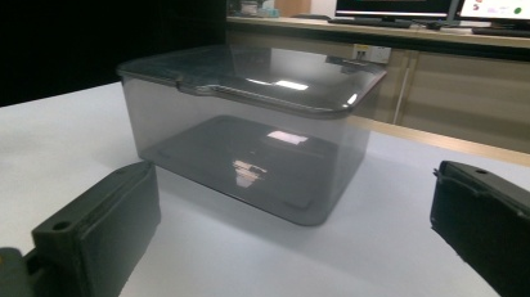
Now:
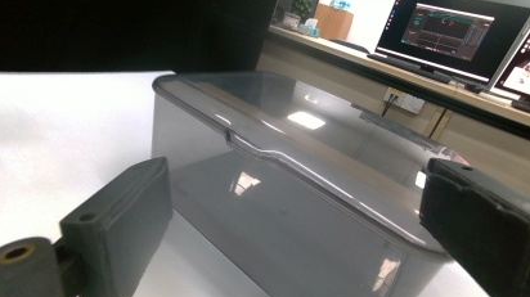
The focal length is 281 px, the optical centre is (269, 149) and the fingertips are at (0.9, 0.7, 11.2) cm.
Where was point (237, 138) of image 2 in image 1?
[184, 84]
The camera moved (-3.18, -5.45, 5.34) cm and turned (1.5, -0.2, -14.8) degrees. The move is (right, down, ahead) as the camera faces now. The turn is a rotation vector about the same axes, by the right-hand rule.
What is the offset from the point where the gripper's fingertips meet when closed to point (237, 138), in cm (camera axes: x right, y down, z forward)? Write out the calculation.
Match in image 1: (184, 84)
Lens distortion: small
With the camera's turn undone = (184, 84) rotated by (-1.5, 0.2, 14.8) degrees = (204, 72)
Parallax in y = 72 - 138 = -66 px
Pixels from centre = 72 - 149 = -77 px
Depth = (focal length · move down - pixels from centre · move ahead) / parallax = (281 · (-5.45) - (-77) · 5.34) / (-66) = (-1531.45 - (-411.18)) / (-66) = -1120.27 / (-66) = 17.0 cm
Right of the camera = (x - centre x) · depth / focal length = (237 - 269) · 17.0 / 281 = -1.9 cm
Down from the camera = (y - centre y) · depth / focal length = (138 - 149) · 17.0 / 281 = -0.7 cm
From the fingertips = (right, down, depth) - fingertips = (-1.9, -0.7, 17.0) - (0.9, 0.7, 11.2) = (-2.8, -1.4, 5.8) cm
Would the fingertips close on that exact spot? no
